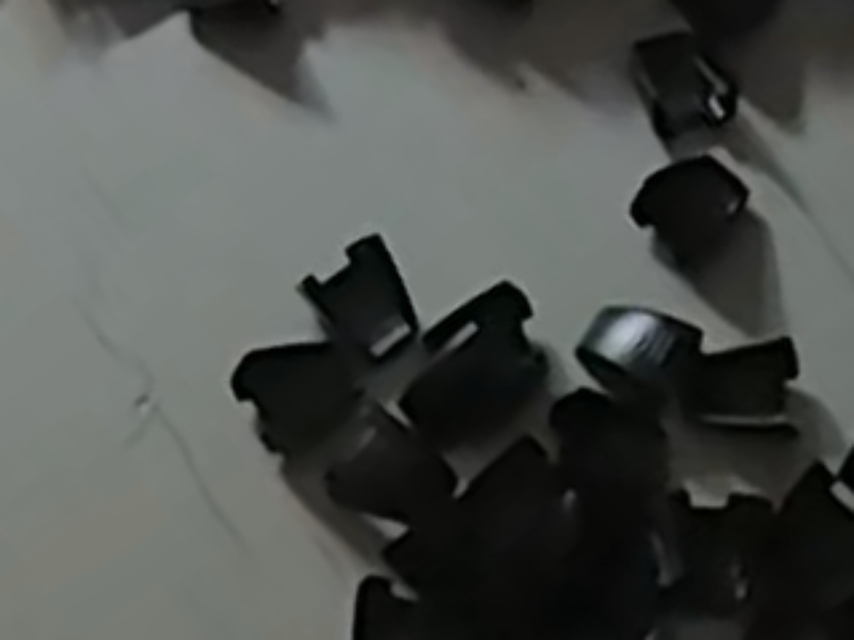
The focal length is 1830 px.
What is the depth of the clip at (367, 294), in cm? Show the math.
Edges: (347, 246), (409, 347)
Physical size ≈ 2.4 cm
Size in the image = √((409 - 347)² + (347 - 246)²) = 119 px
Depth = focal length × physical size / size in the image = 1830 × 2.4 / 119 = 36.9 cm
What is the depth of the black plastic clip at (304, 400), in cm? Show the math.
Edges: (255, 426), (356, 366)
Physical size ≈ 2.3 cm
Size in the image = √((356 - 255)² + (426 - 366)²) = 117 px
Depth = focal length × physical size / size in the image = 1830 × 2.3 / 117 = 36.0 cm
